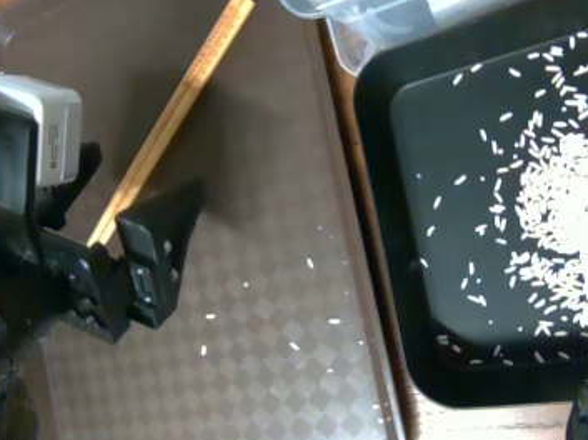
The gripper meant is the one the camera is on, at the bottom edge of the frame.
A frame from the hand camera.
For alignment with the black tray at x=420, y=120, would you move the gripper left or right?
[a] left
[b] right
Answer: b
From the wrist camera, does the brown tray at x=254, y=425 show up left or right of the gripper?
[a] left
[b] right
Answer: a
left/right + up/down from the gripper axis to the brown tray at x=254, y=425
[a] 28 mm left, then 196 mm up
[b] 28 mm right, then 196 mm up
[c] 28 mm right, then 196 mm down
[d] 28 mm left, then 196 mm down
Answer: d
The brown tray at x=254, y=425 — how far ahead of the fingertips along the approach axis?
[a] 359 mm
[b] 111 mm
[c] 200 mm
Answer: c
